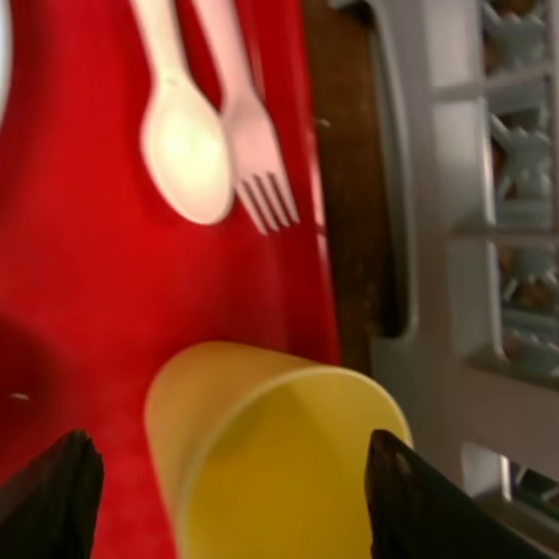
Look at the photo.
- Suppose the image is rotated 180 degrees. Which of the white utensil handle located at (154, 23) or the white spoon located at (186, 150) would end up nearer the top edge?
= the white spoon
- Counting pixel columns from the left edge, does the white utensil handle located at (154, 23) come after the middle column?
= no
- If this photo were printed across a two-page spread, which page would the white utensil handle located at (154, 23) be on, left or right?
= left
